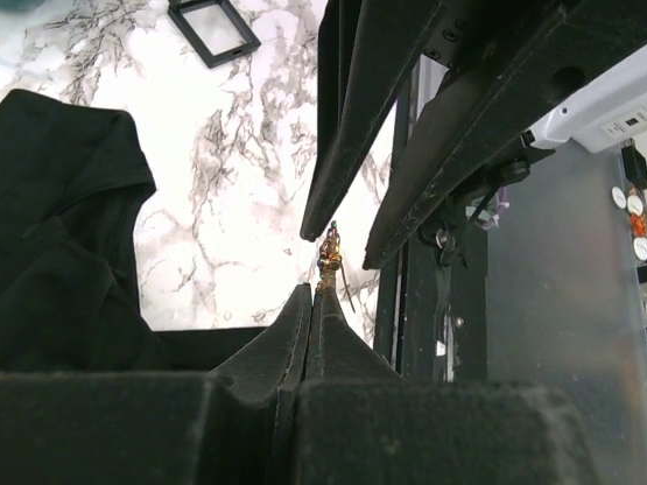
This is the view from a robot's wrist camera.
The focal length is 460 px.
Q1. What lateral correction lines the TCP up with the garment at (56, 181) in centimeters? Leave out the unit. Positive means right.
A1. -19.8

Q2. What's the z-distance of the garment at (56, 181) from the camera in centimeters? Leave out the unit.
A2. 33.3

